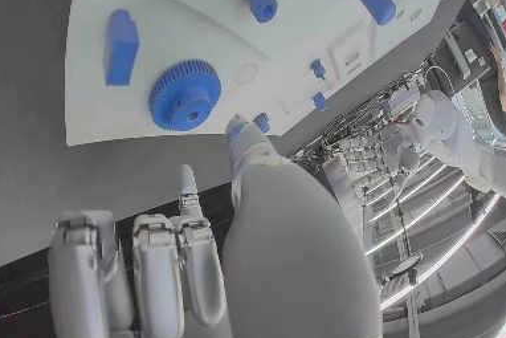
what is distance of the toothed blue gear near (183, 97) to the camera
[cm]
12.0 cm.
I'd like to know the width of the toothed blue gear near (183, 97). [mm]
58 mm.
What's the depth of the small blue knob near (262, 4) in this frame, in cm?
6.7 cm.
